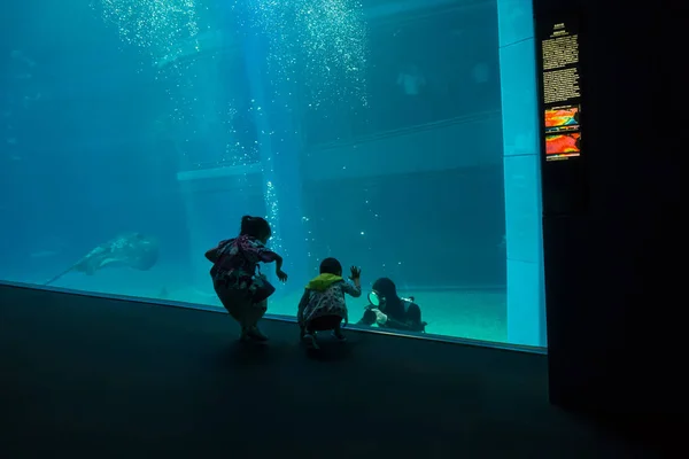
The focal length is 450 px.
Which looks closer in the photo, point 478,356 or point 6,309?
point 478,356

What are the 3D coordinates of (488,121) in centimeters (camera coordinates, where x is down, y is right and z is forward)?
(-472, 627, 1936)

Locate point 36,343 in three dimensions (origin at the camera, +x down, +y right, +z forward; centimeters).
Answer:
(97, -262, 378)

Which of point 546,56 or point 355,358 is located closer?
point 546,56

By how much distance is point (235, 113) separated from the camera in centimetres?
3197

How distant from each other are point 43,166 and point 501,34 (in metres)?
54.2

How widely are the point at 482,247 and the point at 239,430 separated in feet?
67.9

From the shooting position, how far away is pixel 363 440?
6.66 ft

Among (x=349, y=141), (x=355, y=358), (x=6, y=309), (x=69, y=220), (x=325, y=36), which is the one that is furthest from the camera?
(x=69, y=220)

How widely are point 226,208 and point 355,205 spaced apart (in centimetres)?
1021

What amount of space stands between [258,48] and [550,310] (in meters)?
28.8

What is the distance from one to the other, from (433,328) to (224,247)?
11.6 meters

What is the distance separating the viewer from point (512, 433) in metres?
2.04

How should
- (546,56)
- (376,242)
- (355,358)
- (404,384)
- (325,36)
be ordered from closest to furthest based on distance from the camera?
(546,56)
(404,384)
(355,358)
(376,242)
(325,36)

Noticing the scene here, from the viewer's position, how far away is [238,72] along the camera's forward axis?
29.4 meters

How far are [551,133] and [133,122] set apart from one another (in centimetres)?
4611

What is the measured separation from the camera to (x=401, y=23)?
69.6ft

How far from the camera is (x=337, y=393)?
2.56 meters

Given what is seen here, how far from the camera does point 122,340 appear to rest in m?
3.82

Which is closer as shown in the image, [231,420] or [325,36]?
[231,420]

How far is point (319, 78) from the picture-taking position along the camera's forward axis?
30391mm

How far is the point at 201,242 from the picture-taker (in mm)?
34344

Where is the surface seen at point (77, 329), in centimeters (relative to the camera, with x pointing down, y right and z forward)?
(95, -252, 420)
